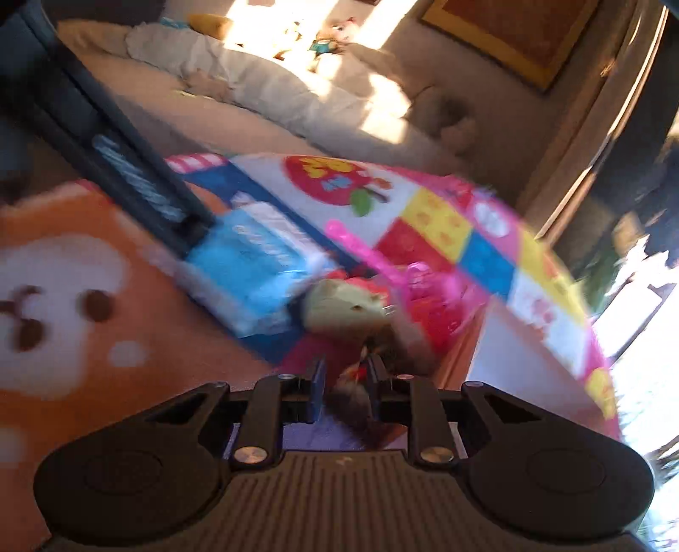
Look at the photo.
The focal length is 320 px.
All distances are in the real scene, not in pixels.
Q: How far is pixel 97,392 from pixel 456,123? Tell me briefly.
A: The distance from pixel 97,392 to pixel 456,123 is 134.8 centimetres.
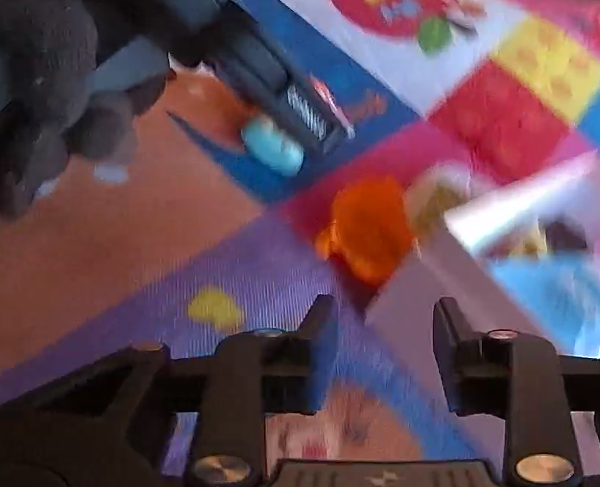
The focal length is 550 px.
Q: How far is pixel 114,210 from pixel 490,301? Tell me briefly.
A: The distance from pixel 114,210 to pixel 490,301 is 16.5 centimetres.
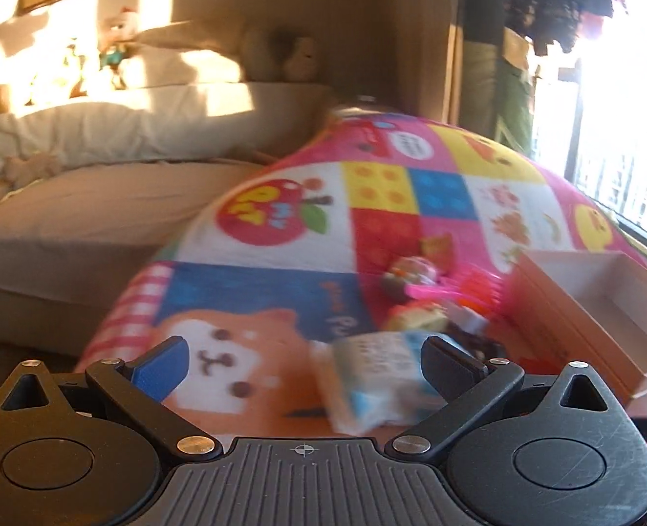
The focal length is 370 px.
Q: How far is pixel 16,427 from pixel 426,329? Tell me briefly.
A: The distance from pixel 16,427 to pixel 426,329 is 26.7 centimetres.
